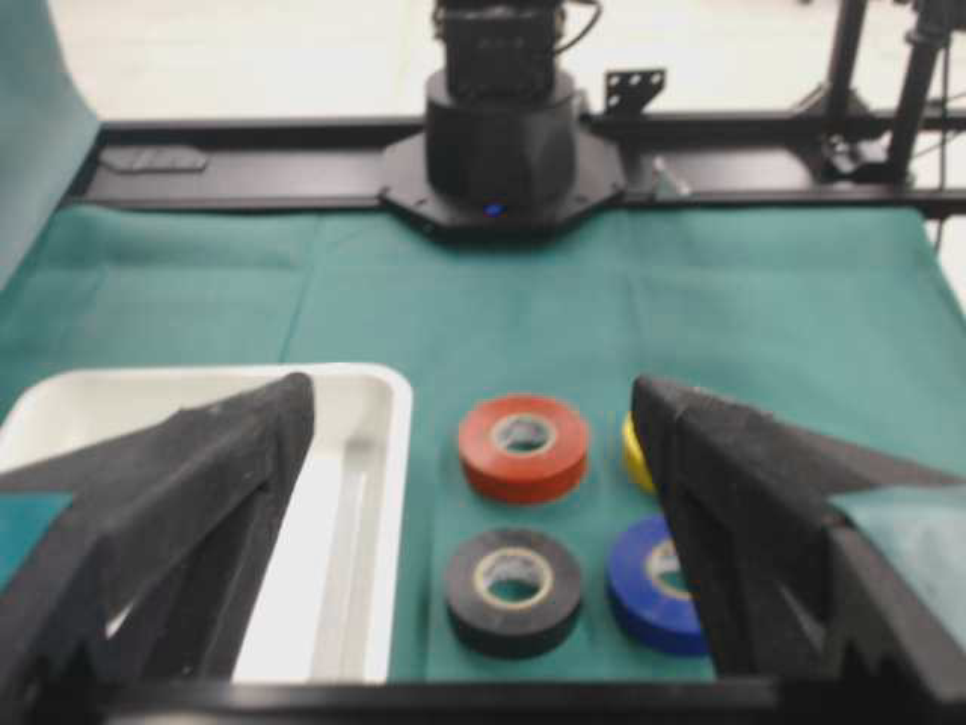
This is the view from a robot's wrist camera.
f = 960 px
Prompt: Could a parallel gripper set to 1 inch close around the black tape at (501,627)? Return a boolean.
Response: False

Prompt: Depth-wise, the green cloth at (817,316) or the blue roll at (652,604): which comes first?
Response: blue roll

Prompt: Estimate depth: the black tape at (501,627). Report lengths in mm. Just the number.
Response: 439

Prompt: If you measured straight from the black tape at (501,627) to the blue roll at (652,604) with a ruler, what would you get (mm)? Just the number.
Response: 72

